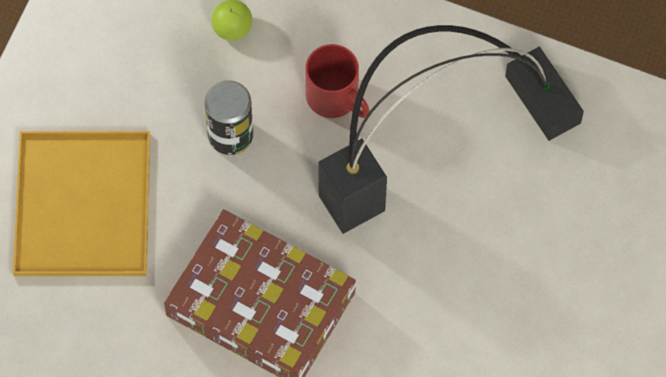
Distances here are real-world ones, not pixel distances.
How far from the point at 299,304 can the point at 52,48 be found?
559mm

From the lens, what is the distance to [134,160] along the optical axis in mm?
3750

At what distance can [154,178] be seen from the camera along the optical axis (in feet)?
12.280

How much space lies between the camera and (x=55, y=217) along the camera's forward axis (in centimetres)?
371.6

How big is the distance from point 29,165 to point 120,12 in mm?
275

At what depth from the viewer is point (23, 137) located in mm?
3764

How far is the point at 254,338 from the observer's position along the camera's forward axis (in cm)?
359.2

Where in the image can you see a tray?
(82,203)

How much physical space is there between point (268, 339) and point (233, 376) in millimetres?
83

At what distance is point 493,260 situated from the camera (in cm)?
369.7

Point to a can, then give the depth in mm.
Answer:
[228, 117], 3647 mm

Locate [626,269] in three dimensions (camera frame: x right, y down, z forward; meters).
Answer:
(0.416, 0.114, 3.693)

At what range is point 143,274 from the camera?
368.0cm

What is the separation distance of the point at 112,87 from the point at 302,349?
509 millimetres

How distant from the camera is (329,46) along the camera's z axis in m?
3.729

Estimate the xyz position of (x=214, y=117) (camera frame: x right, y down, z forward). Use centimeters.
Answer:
(-16.6, -10.0, 364.9)
